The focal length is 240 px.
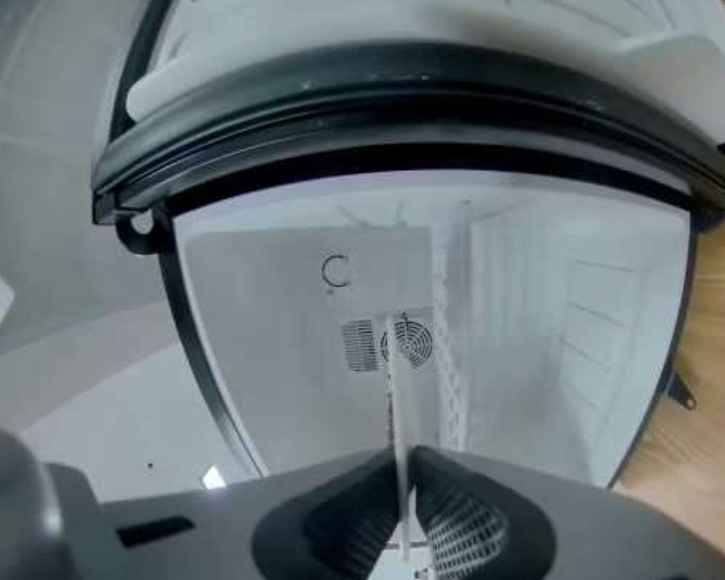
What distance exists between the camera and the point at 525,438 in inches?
11.21

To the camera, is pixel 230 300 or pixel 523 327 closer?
pixel 230 300

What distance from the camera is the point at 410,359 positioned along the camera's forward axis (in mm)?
355

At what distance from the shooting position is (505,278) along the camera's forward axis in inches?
12.35

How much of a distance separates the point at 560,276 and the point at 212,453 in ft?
12.002

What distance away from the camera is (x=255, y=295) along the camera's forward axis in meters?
0.221

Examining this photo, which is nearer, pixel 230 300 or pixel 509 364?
pixel 230 300

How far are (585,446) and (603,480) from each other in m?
0.056

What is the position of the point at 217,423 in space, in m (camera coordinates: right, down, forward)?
(-0.128, 0.106, 0.176)

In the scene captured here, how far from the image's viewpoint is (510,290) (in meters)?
0.316

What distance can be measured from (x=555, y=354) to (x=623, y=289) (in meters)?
0.169

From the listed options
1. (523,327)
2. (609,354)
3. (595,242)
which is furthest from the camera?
(523,327)

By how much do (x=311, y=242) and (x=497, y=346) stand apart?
32.3 centimetres

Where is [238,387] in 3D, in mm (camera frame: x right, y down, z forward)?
(-103, 75, 179)

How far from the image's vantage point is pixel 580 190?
111mm

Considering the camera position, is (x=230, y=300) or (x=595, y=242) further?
(x=595, y=242)

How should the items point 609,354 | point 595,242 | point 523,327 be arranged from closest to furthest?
1. point 609,354
2. point 595,242
3. point 523,327

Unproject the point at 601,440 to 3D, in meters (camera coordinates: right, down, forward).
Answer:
(0.305, 0.187, 0.176)

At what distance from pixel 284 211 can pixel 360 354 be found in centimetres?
26.9

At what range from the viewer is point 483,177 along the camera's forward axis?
12.0 centimetres

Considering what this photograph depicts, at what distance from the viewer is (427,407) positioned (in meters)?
0.365

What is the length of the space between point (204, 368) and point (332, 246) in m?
0.226

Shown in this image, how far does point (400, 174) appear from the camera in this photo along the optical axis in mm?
126
